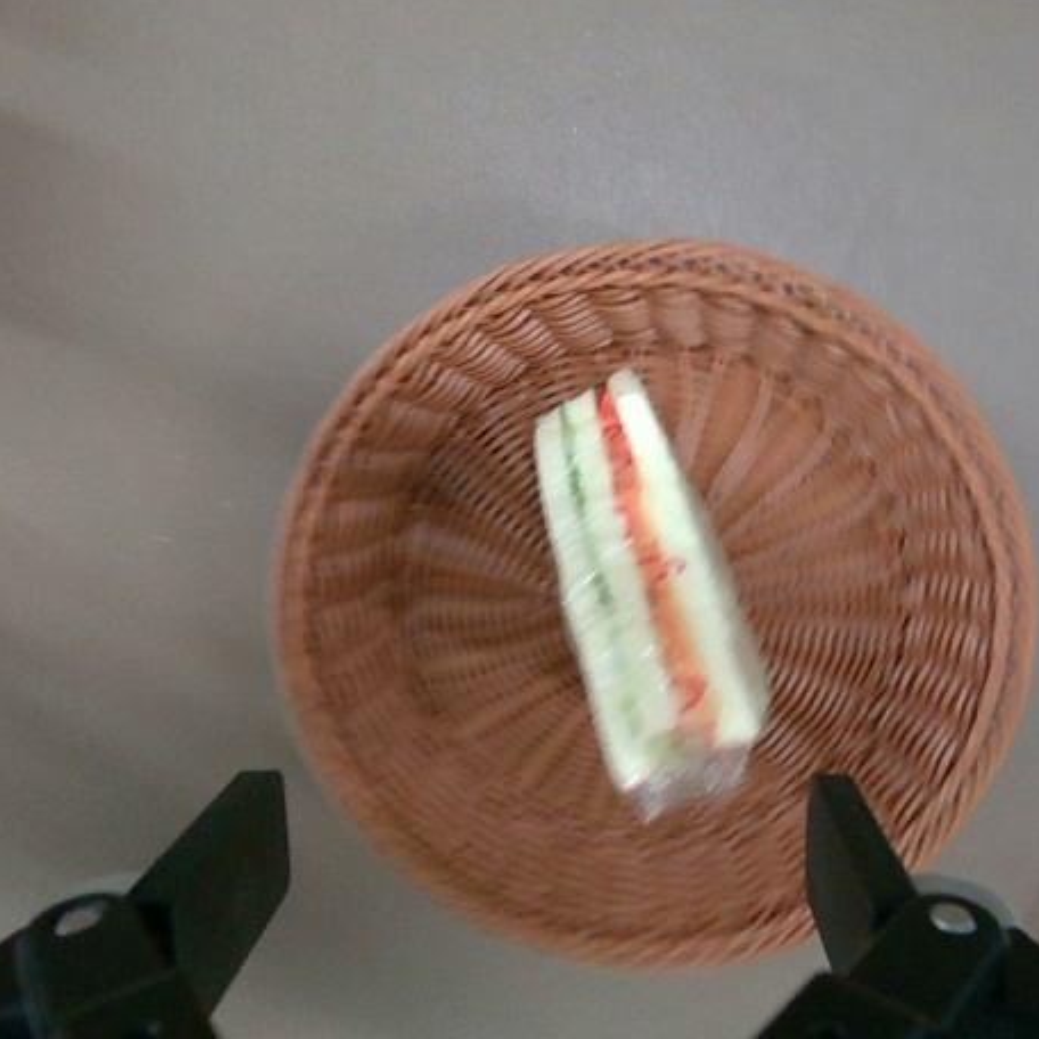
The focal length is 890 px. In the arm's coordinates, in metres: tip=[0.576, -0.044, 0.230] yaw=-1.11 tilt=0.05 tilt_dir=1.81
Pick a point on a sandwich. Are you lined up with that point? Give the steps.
Sandwich: at (645, 607)
Spot straight below the gripper: (598, 601)
Offset right in the image ~ 0.015 m
Offset up in the image ~ -0.001 m
Image right, in the arm's axes = (cos(yaw), sin(yaw)) = (cos(-1.11), sin(-1.11)) = (0.445, -0.896)
Image up, in the arm's axes = (-sin(yaw), cos(yaw)) = (0.896, 0.445)
Move = offset right * image right + offset up * image up = 0.015 * (0.445, -0.896) + (-0.001) * (0.896, 0.445) = (0.006, -0.014) m
New position = tip + move = (0.576, -0.044) + (0.006, -0.014) = (0.582, -0.058) m
Distance to move = sqrt(0.006**2 + (-0.014)**2) = 0.015 m
Lined up (within 0.02 m)? 0.015 < 0.02, so yes
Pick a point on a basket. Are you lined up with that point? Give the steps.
Basket: at (408, 632)
Spot straight below the gripper: (598, 601)
Offset right in the image ~ -0.089 m
Offset up in the image ~ -0.037 m
Image right, in the arm's axes = (cos(yaw), sin(yaw)) = (cos(-1.11), sin(-1.11)) = (0.445, -0.896)
Image up, in the arm's axes = (-sin(yaw), cos(yaw)) = (0.896, 0.445)
Move = offset right * image right + offset up * image up = -0.089 * (0.445, -0.896) + (-0.037) * (0.896, 0.445) = (-0.073, 0.063) m
New position = tip + move = (0.576, -0.044) + (-0.073, 0.063) = (0.503, 0.019) m
Distance to move = sqrt((-0.073)**2 + 0.063**2) = 0.096 m
Lined up (within 0.02 m)? 0.096 >= 0.02, so no
